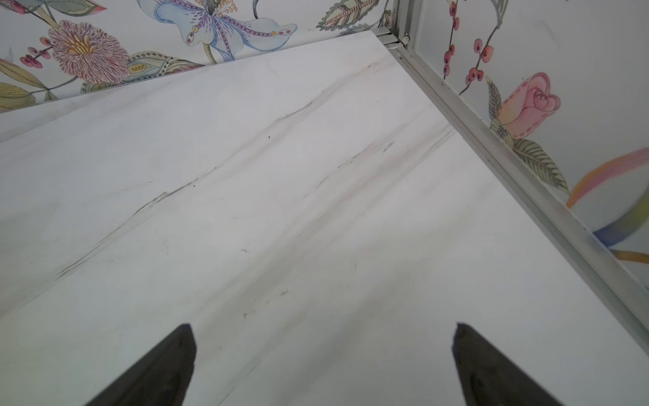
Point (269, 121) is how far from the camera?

288 millimetres

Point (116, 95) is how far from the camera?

344 millimetres

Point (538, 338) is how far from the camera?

158 millimetres

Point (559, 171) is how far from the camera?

253 millimetres

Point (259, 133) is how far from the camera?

279 millimetres

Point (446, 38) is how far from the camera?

358 millimetres

